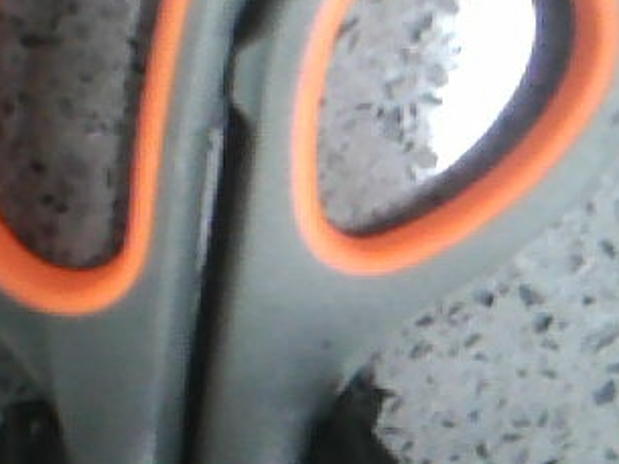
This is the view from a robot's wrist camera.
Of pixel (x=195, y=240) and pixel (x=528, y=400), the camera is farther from pixel (x=528, y=400).
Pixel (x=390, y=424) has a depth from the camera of 13 centimeters.
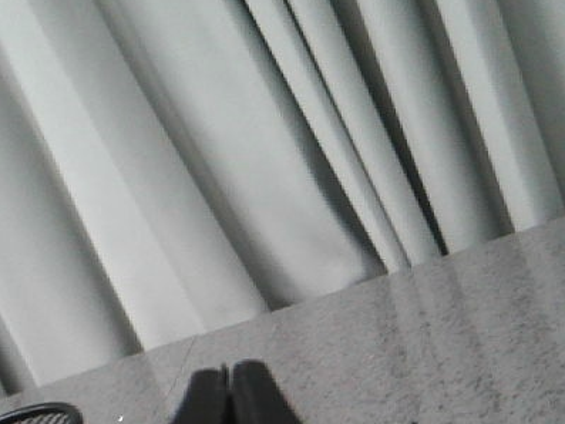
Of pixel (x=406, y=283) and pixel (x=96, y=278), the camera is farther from pixel (x=96, y=278).
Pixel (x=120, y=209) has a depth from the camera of 64 centimeters.
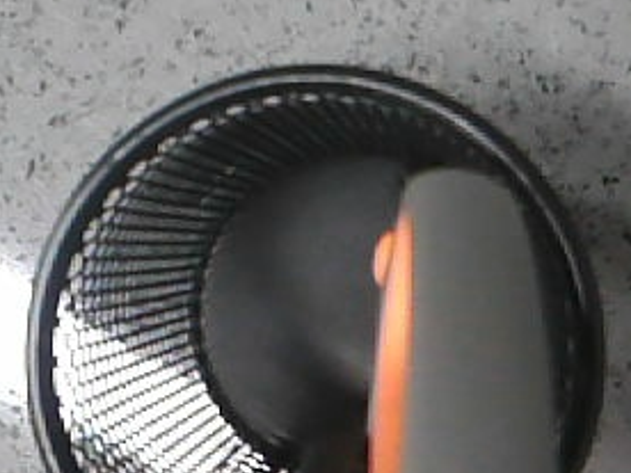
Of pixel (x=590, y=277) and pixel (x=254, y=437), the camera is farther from pixel (x=254, y=437).
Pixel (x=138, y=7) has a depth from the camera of 28 centimeters.
